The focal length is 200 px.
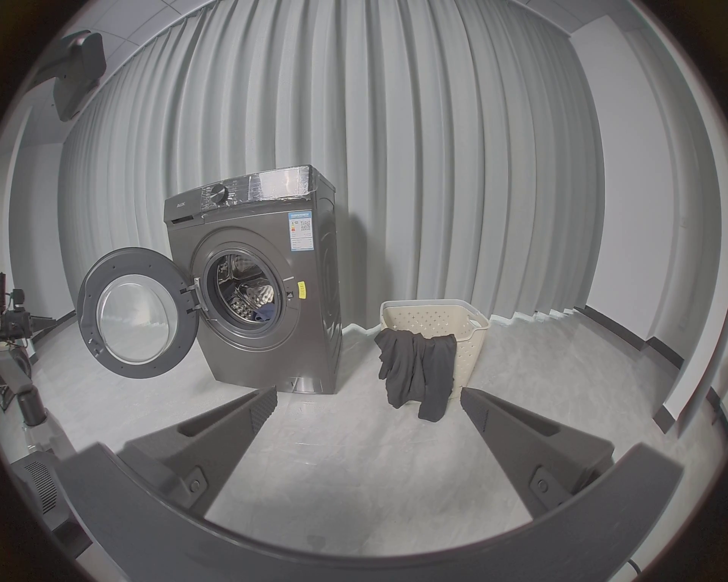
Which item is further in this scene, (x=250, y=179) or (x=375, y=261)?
(x=375, y=261)

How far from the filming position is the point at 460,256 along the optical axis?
1.124 metres

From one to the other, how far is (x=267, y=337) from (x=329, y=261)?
1.198 feet

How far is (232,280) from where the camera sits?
0.891m

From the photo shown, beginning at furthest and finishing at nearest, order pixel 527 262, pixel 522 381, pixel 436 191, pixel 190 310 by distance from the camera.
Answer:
1. pixel 527 262
2. pixel 436 191
3. pixel 522 381
4. pixel 190 310

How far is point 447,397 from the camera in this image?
1.989 ft

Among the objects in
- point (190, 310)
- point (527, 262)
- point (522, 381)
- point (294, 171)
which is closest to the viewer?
point (294, 171)

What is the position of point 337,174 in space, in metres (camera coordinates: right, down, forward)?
(-0.144, -0.612, 0.940)

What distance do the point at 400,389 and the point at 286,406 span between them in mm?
484

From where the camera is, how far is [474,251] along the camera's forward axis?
3.573ft

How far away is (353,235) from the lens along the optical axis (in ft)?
3.568

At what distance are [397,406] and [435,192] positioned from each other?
1.046 metres

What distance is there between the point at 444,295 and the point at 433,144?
91.0 cm

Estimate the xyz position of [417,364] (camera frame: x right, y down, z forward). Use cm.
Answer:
(16.3, 23.1, 57.7)

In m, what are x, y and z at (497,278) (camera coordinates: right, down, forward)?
(0.871, -0.076, 1.146)

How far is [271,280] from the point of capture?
0.582 meters

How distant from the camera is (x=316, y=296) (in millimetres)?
598

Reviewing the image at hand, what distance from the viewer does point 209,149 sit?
82.8 centimetres

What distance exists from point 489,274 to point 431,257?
42.9 centimetres

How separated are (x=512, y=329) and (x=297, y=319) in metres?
1.400

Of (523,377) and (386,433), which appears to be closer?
(386,433)

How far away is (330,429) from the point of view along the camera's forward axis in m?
0.618

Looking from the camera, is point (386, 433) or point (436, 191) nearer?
point (386, 433)
